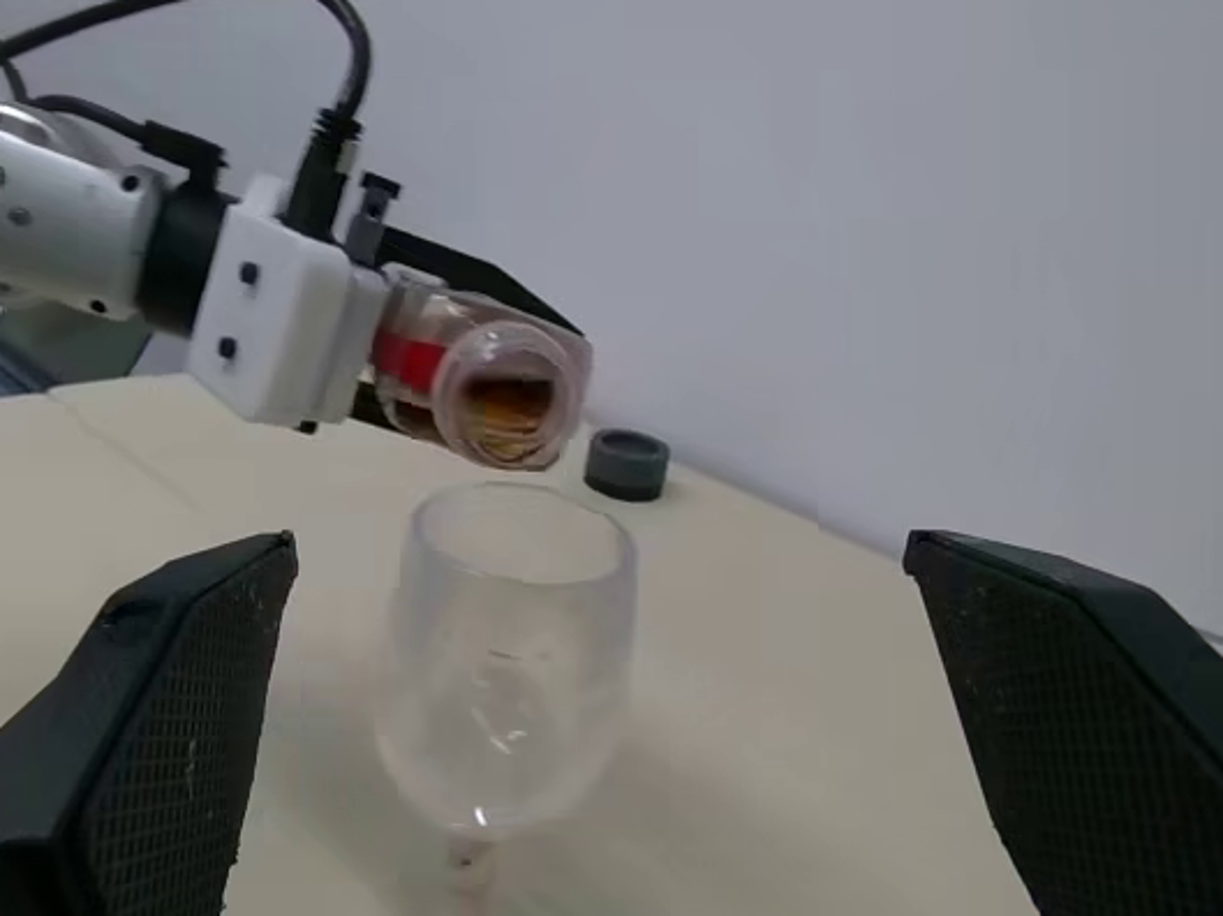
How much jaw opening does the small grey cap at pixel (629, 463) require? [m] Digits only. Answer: 0.059
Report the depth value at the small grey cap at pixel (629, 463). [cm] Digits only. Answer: 65.4
